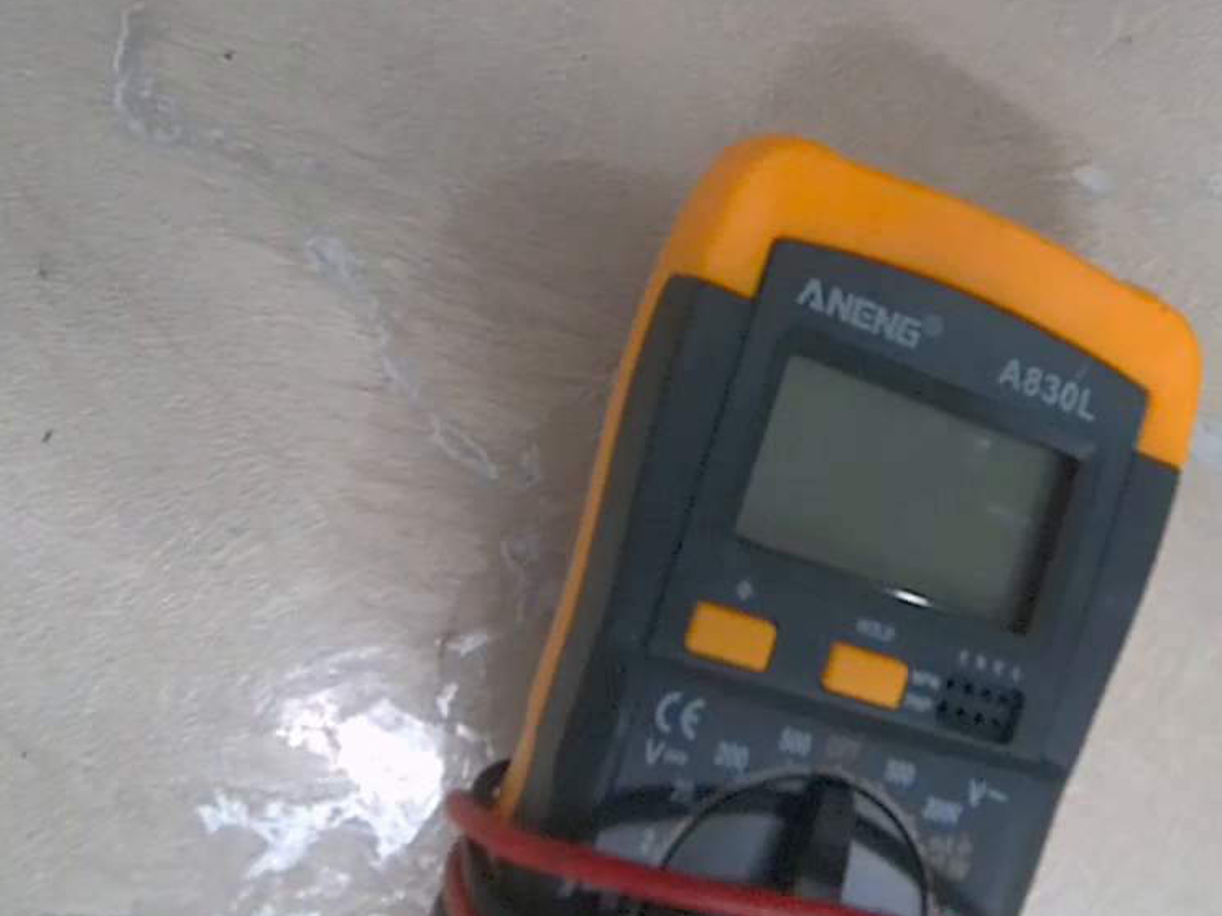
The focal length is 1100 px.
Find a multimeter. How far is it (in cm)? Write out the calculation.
Location: (900, 407)
Edges: (522, 738), (1029, 886)
Size in pixels = √((1029 - 522)² + (886 - 738)²) = 528 px
Real size ≈ 6.6 cm
Depth = focal length · real size / size in pixels = 1100 · 6.6 / 528 = 13.8 cm
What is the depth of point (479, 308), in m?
0.157
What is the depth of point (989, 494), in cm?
13.5
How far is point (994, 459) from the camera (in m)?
0.135
